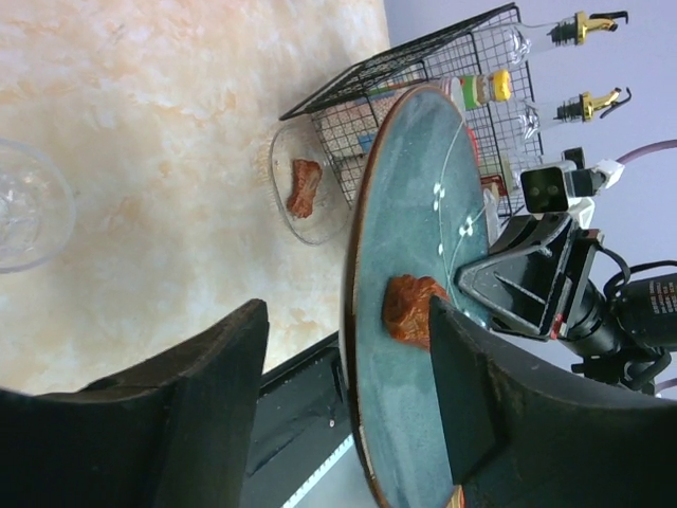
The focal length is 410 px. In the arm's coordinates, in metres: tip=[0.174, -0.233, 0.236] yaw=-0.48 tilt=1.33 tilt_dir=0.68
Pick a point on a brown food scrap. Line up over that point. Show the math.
Brown food scrap: pixel (407, 293)
Spot straight below the gripper: (59, 325)
Error right in the picture ≈ 0.042 m
Error up in the picture ≈ 0.010 m
Picture right, in the arm's axes = (cos(yaw), sin(yaw)) = (cos(-0.48), sin(-0.48)) = (0.887, -0.462)
Picture up, in the arm's axes = (-sin(yaw), cos(yaw)) = (0.462, 0.887)
Move = error right × picture right + error up × picture up = 0.042 × (0.887, -0.462) + 0.010 × (0.462, 0.887) = (0.042, -0.011) m
Goal = tip + move = (0.174, -0.233) + (0.042, -0.011) = (0.216, -0.244) m
Distance to move = √(0.042² + (-0.011)²) = 0.043 m
Lined up already (within 0.02 m)? 0.043 ≥ 0.02, so no
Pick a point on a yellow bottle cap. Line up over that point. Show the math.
Yellow bottle cap: pixel (501, 76)
Spot straight below the gripper: (59, 325)
Error right in the picture ≈ 0.293 m
Error up in the picture ≈ 0.270 m
Picture right, in the arm's axes = (cos(yaw), sin(yaw)) = (cos(-0.48), sin(-0.48)) = (0.887, -0.462)
Picture up, in the arm's axes = (-sin(yaw), cos(yaw)) = (0.462, 0.887)
Move = error right × picture right + error up × picture up = 0.293 × (0.887, -0.462) + 0.270 × (0.462, 0.887) = (0.385, 0.104) m
Goal = tip + move = (0.174, -0.233) + (0.385, 0.104) = (0.559, -0.129) m
Distance to move = √(0.385² + 0.104²) = 0.399 m
Lined up already (within 0.02 m)? 0.399 ≥ 0.02, so no
